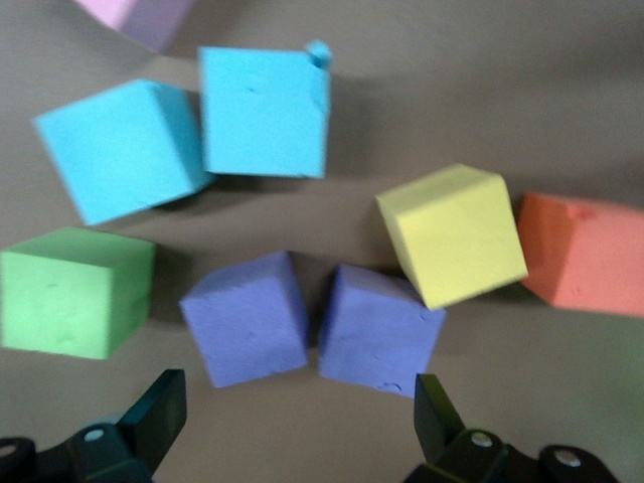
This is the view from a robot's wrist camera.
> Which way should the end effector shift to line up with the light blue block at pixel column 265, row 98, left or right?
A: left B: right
A
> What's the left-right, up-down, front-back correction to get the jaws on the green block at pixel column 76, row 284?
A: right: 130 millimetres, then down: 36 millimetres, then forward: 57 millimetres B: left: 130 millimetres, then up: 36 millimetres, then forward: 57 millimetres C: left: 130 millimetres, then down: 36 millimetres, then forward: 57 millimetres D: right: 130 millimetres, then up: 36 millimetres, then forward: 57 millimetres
B
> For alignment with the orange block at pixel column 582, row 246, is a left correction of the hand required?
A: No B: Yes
A
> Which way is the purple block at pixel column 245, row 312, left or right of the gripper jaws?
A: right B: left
B
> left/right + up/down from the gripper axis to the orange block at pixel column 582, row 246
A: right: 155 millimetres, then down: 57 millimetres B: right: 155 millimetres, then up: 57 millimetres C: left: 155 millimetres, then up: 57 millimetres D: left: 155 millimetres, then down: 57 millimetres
B
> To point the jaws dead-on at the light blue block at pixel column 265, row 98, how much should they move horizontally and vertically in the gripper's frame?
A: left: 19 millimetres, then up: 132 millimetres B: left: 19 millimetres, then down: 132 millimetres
A
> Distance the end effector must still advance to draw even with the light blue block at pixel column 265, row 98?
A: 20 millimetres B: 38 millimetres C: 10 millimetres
B
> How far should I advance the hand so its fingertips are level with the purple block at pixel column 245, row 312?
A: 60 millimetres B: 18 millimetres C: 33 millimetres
A
